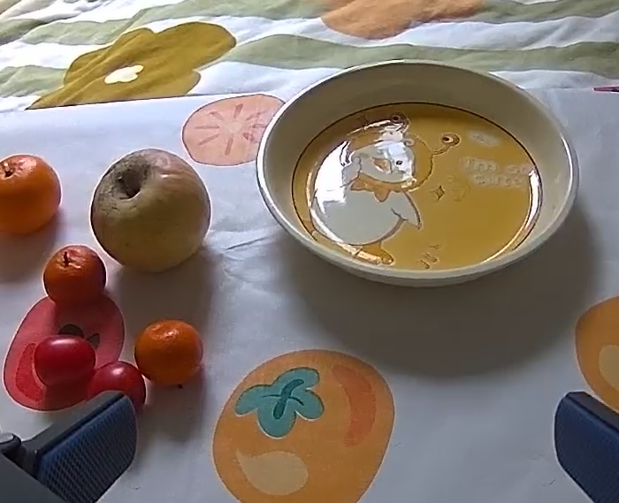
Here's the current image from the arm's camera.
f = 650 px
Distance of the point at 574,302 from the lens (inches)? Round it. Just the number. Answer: 14
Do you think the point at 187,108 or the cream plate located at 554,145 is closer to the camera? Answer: cream plate located at 554,145
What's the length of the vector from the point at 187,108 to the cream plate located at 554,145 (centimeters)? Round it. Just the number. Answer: 28
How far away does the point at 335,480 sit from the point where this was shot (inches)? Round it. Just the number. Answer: 12
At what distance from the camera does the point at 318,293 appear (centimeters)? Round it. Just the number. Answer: 38
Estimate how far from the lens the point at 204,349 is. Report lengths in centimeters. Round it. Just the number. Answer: 36
